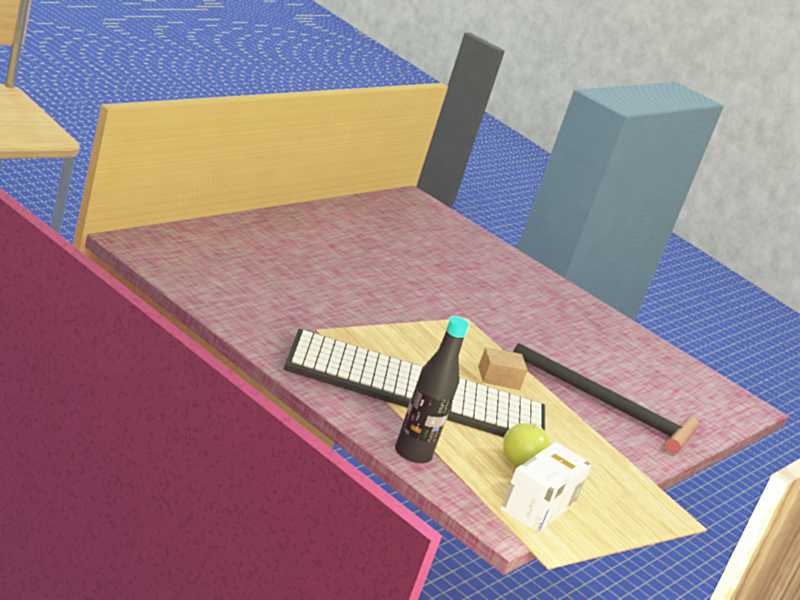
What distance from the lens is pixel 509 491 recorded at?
1961 millimetres

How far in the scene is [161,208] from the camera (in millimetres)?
2483

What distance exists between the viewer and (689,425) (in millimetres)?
2330

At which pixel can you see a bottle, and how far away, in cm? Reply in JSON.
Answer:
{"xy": [432, 397], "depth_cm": 197.8}

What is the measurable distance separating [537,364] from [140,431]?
76.4cm

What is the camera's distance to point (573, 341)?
8.413 feet

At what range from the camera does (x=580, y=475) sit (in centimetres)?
199.5

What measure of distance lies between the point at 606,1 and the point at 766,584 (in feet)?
14.698

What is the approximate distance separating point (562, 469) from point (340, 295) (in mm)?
638

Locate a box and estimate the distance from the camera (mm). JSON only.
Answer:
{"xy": [546, 486], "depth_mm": 1925}

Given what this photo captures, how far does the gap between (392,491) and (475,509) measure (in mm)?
1455

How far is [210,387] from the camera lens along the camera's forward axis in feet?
6.057

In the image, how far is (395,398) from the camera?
215.1 cm

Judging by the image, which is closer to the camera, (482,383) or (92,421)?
(92,421)

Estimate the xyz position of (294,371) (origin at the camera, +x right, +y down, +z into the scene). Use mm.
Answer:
(-167, 113, 2148)

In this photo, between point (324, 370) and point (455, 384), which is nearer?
point (455, 384)

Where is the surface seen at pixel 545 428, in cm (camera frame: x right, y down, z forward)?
(23.7, 20.9, 220.4)

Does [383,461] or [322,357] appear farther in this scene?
[322,357]

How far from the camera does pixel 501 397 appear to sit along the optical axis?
2244 mm
